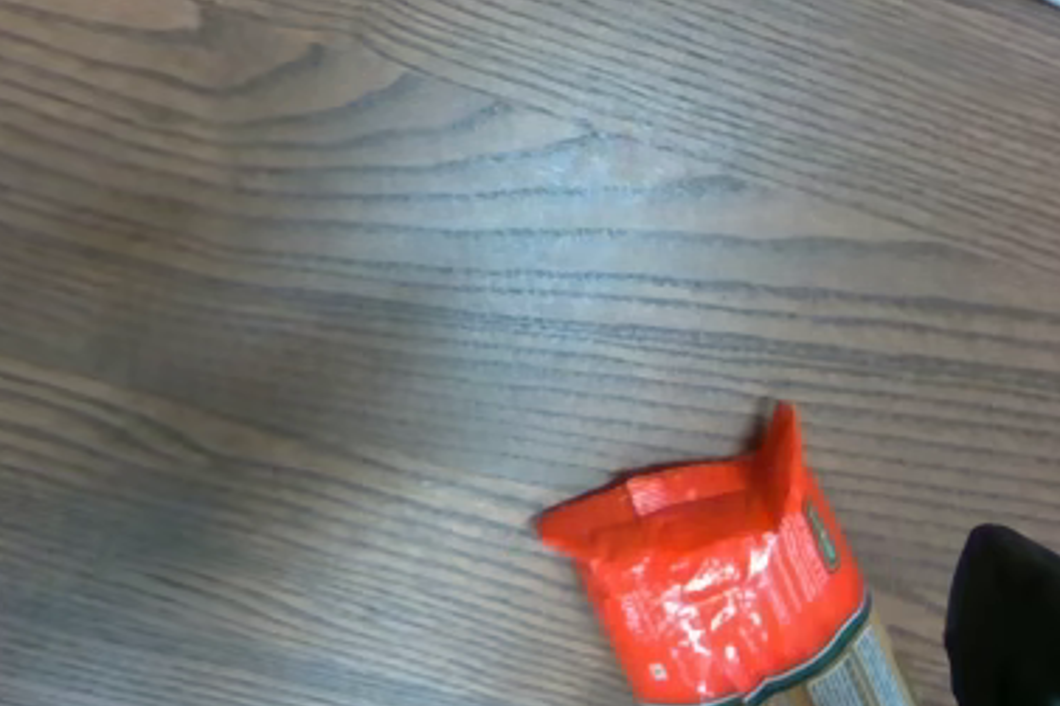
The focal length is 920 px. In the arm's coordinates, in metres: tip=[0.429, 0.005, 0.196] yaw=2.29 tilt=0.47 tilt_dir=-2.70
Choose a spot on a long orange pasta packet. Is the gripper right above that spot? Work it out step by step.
Long orange pasta packet: at (707, 544)
Where the gripper would land: (365, 358)
Gap right in the picture ≈ 0.111 m
Gap up in the picture ≈ -0.060 m
Picture right, in the arm's axes = (cos(yaw), sin(yaw)) = (cos(2.29), sin(2.29)) = (-0.659, 0.752)
Picture up, in the arm's axes = (-sin(yaw), cos(yaw)) = (-0.752, -0.659)
Move = gap right × picture right + gap up × picture up = 0.111 × (-0.659, 0.752) + (-0.060) × (-0.752, -0.659) = (-0.028, 0.123) m
Target = tip + move = (0.429, 0.005) + (-0.028, 0.123) = (0.401, 0.128) m
Length of the move = √((-0.028)² + 0.123²) = 0.126 m
Lined up (within 0.02 m)? 0.126 ≥ 0.02, so no
